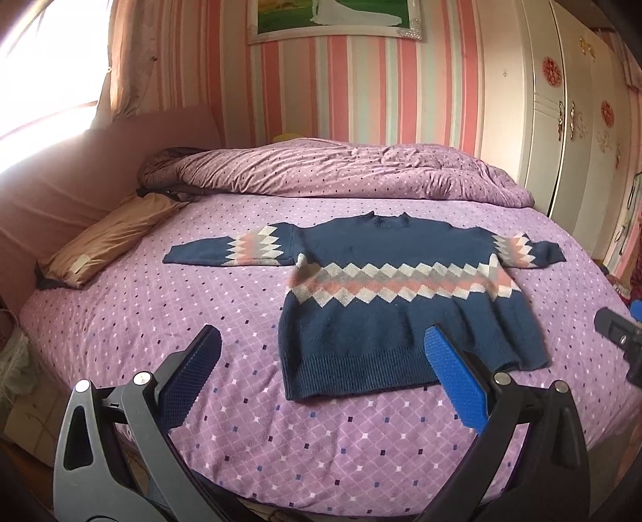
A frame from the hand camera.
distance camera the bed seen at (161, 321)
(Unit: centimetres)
I'd estimate 42.3 centimetres.
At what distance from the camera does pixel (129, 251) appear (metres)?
Approximately 0.705 metres.
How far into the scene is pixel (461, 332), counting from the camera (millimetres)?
Looks like 365 millimetres.
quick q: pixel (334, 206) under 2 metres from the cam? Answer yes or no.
Yes
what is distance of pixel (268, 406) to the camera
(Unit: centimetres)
Roughly 30.9 centimetres.
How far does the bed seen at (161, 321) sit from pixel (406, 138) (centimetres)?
Close to 192.6 centimetres.
